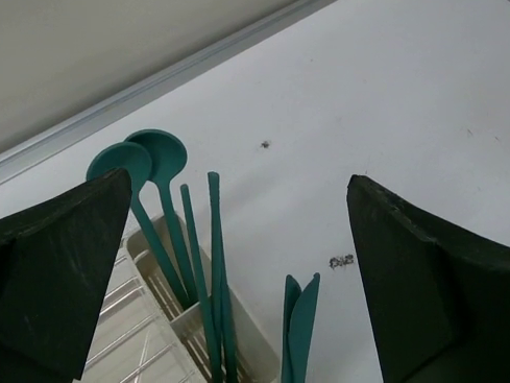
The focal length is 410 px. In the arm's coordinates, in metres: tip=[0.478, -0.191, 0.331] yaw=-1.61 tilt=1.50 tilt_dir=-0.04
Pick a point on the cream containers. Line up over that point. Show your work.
Cream containers: pixel (255, 341)
Where the gripper would land: (235, 287)
Gap right in the picture ≈ 0.014 m
Gap up in the picture ≈ -0.029 m
Picture right, in the arm's axes = (cos(yaw), sin(yaw)) = (cos(-1.61), sin(-1.61)) = (-0.039, -0.999)
Picture up, in the arm's axes = (-sin(yaw), cos(yaw)) = (0.999, -0.039)
Move = gap right × picture right + gap up × picture up = 0.014 × (-0.039, -0.999) + (-0.029) × (0.999, -0.039) = (-0.030, -0.013) m
Target = tip + move = (0.478, -0.191) + (-0.030, -0.013) = (0.448, -0.204) m
Distance to move = √((-0.030)² + (-0.013)²) = 0.033 m
Lined up already (within 0.02 m)? 0.033 ≥ 0.02, so no
